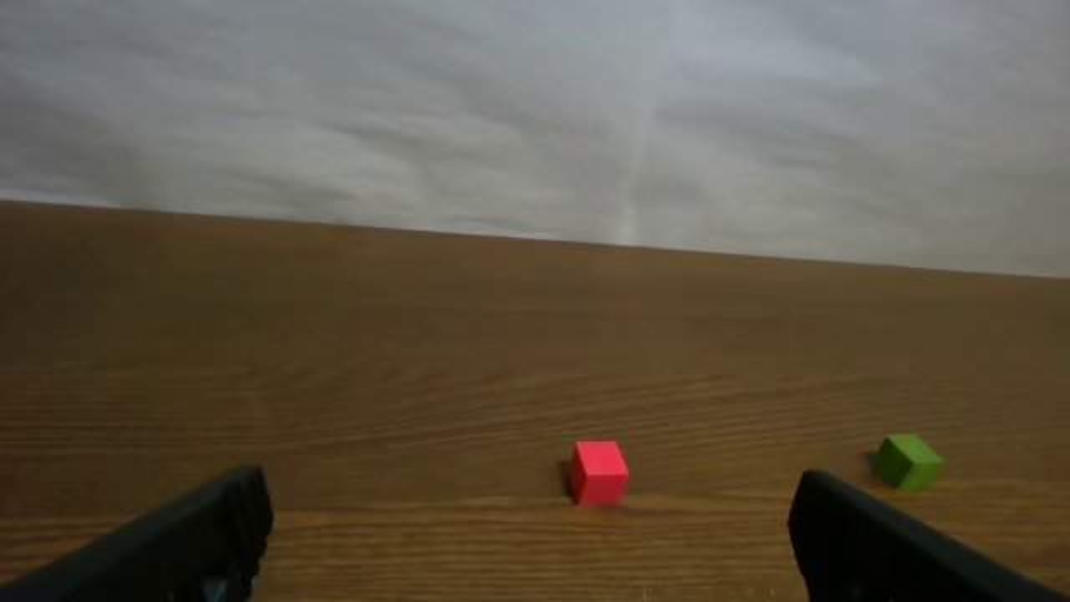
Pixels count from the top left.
Q1. What does the red cube at pixel (599, 469) measure across? Give it in centimetres. Number only.
A1. 3.4

Q2. Compare the red cube at pixel (599, 469) with the green cube at pixel (908, 465): which one is closer to the camera?
A2. red cube

